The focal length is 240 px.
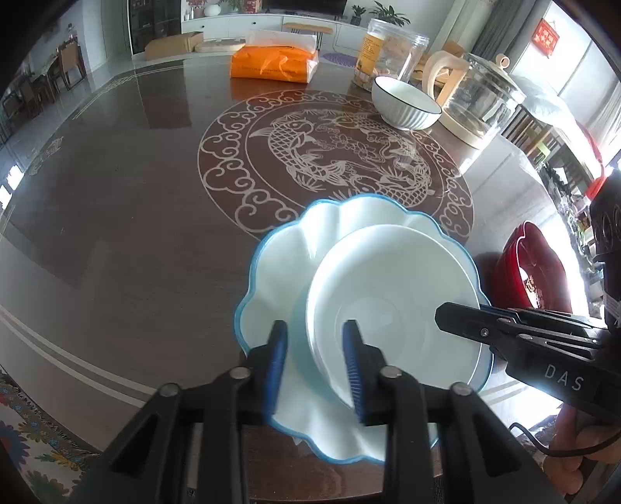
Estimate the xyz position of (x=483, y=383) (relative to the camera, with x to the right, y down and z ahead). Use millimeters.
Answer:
(116, 80, 119)

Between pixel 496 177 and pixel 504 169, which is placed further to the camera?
pixel 504 169

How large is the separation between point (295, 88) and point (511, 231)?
41.9 centimetres

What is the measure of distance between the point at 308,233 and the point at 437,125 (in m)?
0.41

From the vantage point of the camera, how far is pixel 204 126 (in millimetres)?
241

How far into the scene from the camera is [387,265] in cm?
14.7

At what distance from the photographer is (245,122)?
253mm

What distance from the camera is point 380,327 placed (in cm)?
15.3

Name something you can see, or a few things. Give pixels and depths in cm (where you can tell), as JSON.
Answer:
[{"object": "table", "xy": [136, 202], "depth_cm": 18.3}, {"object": "white bowl", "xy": [388, 279], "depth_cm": 15.1}, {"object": "glass kettle", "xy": [477, 101]}, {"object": "wavy plate", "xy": [280, 264], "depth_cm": 13.6}]

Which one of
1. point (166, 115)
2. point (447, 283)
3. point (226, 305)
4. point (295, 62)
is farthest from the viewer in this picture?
point (295, 62)

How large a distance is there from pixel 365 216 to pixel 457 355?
116mm

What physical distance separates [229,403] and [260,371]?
21mm

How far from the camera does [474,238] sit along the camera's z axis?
24.6 centimetres

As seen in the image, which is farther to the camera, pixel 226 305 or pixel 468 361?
pixel 226 305

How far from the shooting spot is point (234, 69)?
0.953 ft

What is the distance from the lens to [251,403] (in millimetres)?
67

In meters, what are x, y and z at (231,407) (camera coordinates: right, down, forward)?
(-0.025, 0.042, 0.060)

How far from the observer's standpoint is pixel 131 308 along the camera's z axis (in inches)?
5.79
